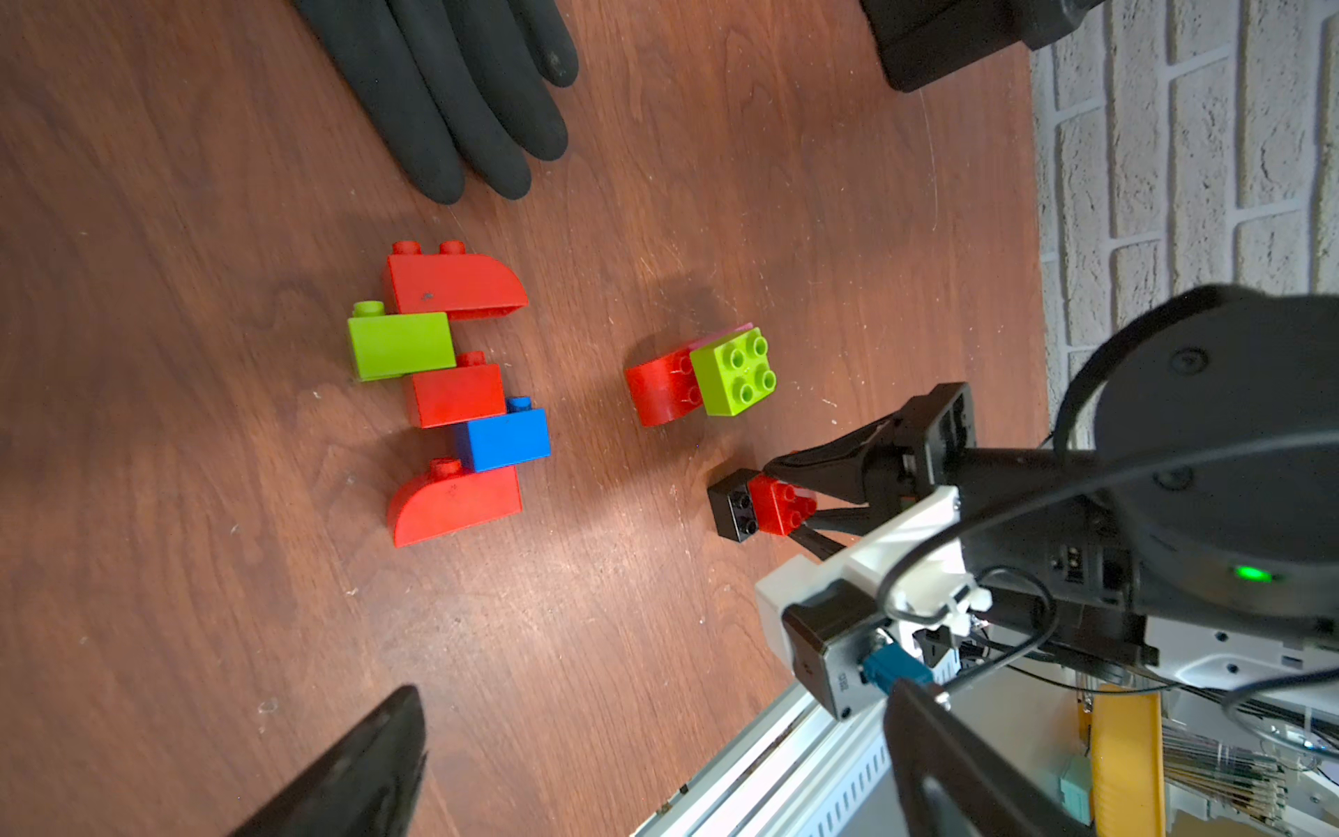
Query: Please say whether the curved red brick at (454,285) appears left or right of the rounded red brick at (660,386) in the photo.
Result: left
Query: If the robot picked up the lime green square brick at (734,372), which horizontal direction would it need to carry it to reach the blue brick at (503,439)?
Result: left
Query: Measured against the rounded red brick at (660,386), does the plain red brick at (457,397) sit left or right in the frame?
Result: left
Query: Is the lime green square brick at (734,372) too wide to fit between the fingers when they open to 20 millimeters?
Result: yep
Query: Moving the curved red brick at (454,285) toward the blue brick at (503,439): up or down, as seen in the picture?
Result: down
